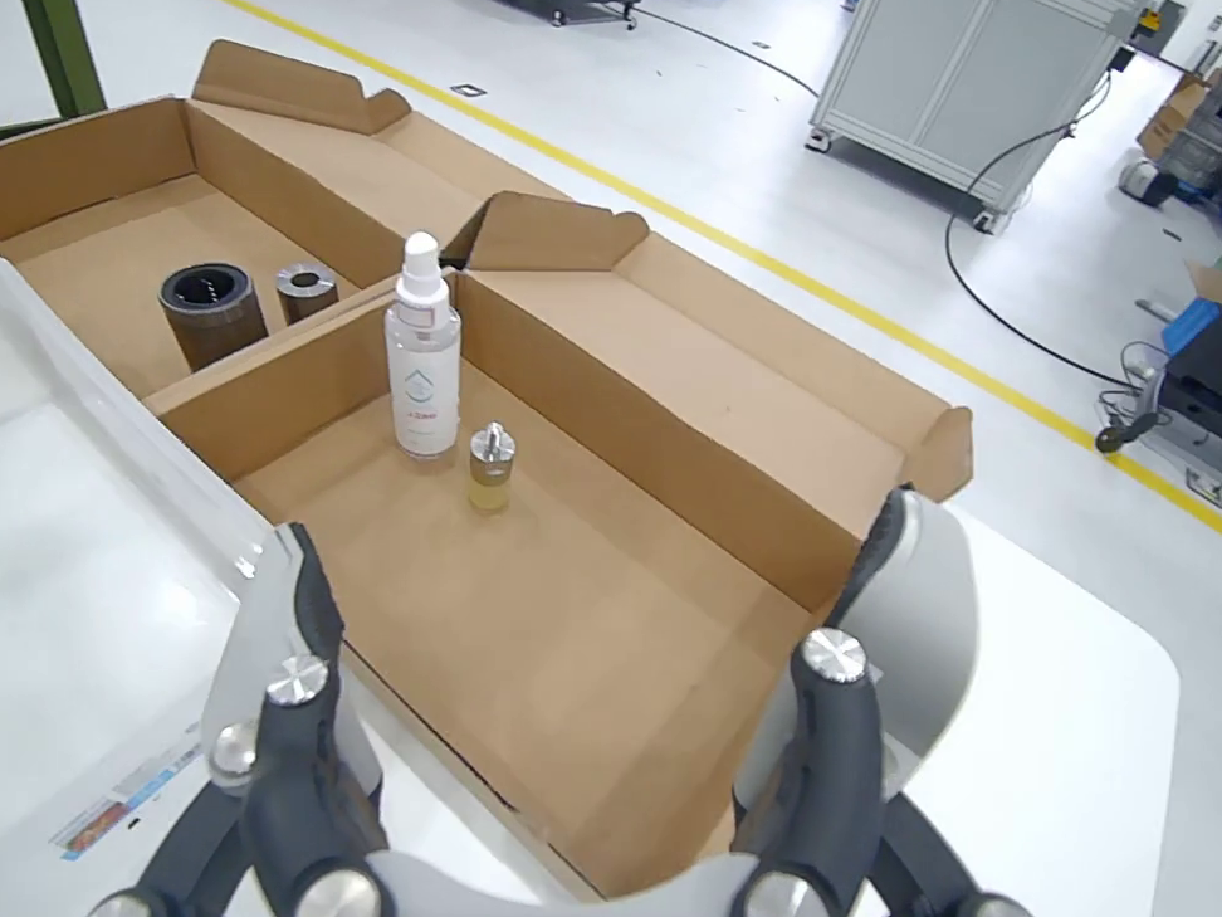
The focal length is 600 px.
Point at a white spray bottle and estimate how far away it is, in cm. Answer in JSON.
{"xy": [420, 367], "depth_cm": 32.8}
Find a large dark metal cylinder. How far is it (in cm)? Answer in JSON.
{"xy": [204, 316], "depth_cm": 33.5}
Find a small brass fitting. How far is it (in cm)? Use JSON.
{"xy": [489, 473], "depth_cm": 34.3}
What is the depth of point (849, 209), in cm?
231.6
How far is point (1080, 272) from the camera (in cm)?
240.9
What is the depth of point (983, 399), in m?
1.671
